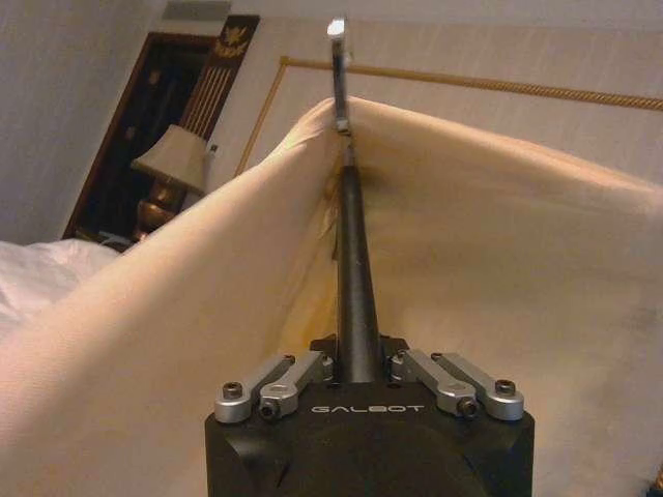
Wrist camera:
For this image, determine the depth of point (x=553, y=32). Roughly is fine.
1.8 metres
What's the camera depth reading for point (x=585, y=120)? Roughly is fine.
1.7 metres
Depth estimate for point (x=527, y=101), please. Roughly is fine.
1.8 metres
Say the depth of point (x=531, y=33). Roughly is fine.
1.8 metres
Is it point (x=387, y=26) or point (x=156, y=84) that's farther from the camera?
point (x=156, y=84)
Guess how far point (x=560, y=80) is from the lens. Roughly is fine.
1.7 metres
Could you work out the distance between point (x=585, y=120) and point (x=156, y=84)? Roughly is fine.
3.0 metres
